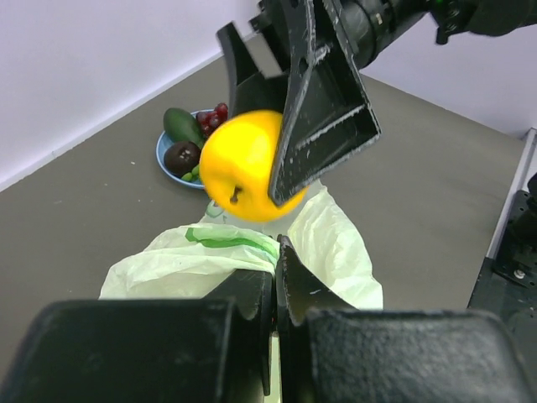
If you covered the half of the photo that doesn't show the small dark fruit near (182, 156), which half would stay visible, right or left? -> left
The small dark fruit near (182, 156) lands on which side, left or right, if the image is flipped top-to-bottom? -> left
